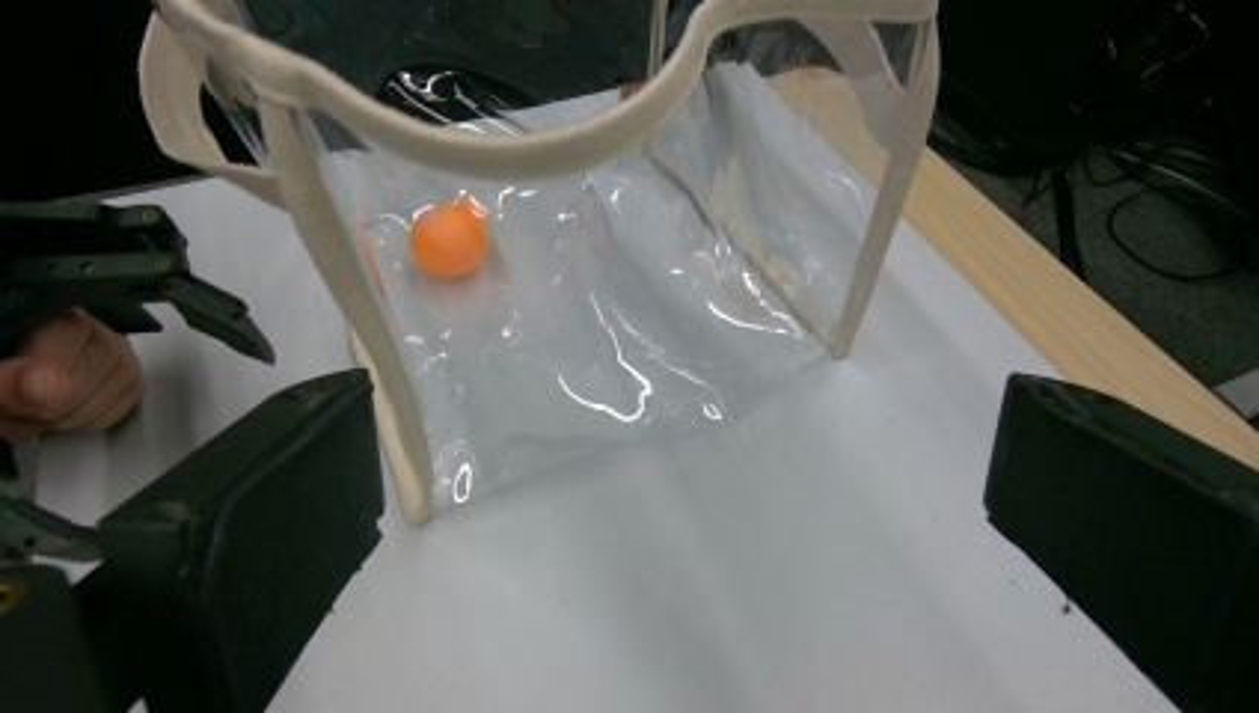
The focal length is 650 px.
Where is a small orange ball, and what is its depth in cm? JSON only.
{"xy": [446, 230], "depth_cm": 35.6}
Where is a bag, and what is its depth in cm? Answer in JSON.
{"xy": [538, 200], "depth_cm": 40.8}
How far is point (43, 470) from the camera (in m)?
0.30
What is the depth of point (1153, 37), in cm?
140.3
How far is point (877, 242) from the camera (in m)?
0.27
